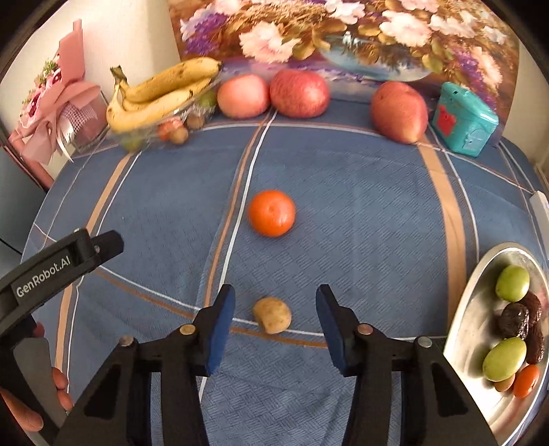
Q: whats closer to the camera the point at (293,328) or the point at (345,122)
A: Going with the point at (293,328).
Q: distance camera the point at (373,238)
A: It's about 0.152 metres away.
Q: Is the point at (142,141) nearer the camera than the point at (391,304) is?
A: no
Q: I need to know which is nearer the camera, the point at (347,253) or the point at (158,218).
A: Closer: the point at (347,253)
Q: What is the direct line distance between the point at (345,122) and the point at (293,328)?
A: I get 0.233 metres.
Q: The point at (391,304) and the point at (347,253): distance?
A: About 0.052 metres.
